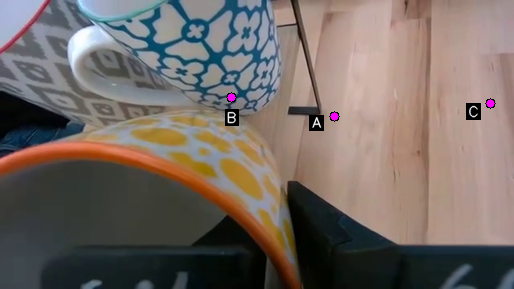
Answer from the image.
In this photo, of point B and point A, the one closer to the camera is point B.
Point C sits 11 in from the camera.
